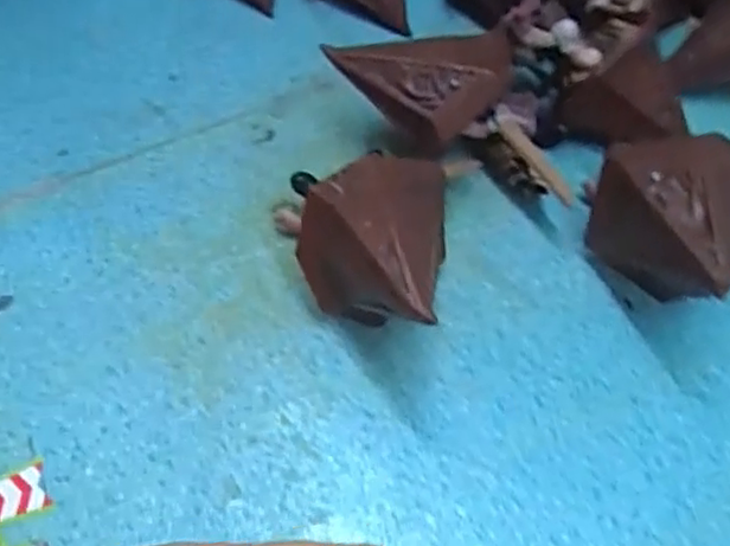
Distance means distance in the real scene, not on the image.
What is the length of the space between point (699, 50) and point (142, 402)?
0.986 ft

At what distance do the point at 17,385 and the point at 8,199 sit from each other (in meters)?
0.10

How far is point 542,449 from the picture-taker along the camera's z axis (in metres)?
0.28

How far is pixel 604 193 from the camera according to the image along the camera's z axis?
31.0 cm

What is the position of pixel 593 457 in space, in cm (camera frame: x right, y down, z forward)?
(8.1, 6.6, 28.0)

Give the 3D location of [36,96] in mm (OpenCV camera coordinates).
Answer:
(-165, -88, 392)

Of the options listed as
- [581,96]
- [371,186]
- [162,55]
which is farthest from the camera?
[162,55]

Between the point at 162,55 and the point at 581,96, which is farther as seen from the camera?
the point at 162,55

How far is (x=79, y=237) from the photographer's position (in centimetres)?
33.3

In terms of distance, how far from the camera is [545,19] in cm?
34.6

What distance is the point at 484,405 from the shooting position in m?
0.29

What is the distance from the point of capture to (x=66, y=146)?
36.8cm

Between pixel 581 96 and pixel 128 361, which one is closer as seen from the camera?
pixel 128 361

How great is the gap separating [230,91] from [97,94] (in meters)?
0.07

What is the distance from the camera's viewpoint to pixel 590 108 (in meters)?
0.35

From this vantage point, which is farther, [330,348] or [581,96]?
[581,96]

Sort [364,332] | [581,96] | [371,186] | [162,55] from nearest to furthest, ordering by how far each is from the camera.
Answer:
1. [371,186]
2. [364,332]
3. [581,96]
4. [162,55]

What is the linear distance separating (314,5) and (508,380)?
25.1 centimetres

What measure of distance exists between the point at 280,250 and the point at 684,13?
0.27m

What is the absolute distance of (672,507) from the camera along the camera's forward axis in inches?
10.59

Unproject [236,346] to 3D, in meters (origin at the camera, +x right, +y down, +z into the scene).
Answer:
(-0.050, 0.028, 0.303)

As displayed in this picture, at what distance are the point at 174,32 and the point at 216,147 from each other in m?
0.10

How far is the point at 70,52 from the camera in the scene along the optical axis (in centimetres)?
41.3
